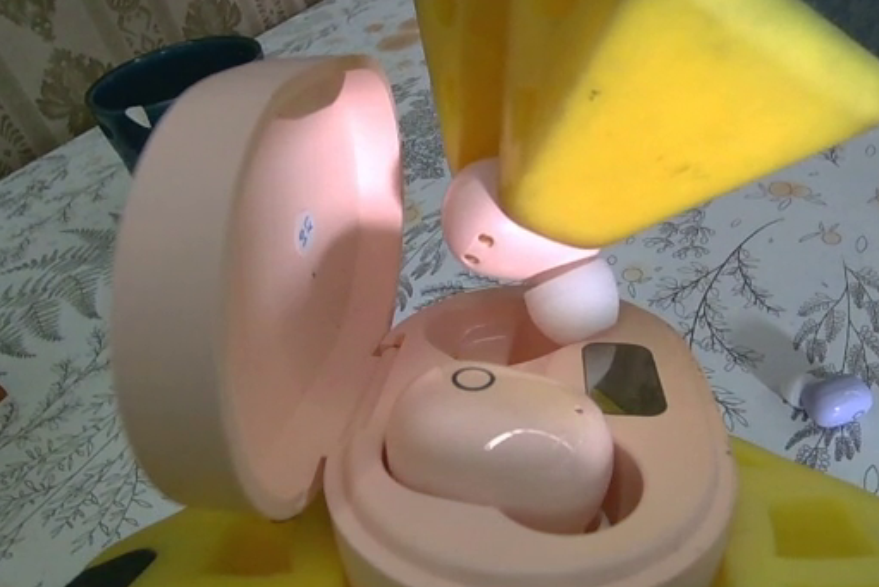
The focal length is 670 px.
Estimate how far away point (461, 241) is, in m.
0.080
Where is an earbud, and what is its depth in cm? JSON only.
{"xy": [479, 434], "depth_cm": 5.7}
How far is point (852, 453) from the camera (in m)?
0.212
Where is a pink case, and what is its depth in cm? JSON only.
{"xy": [262, 362], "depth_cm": 6.3}
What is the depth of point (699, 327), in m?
0.265
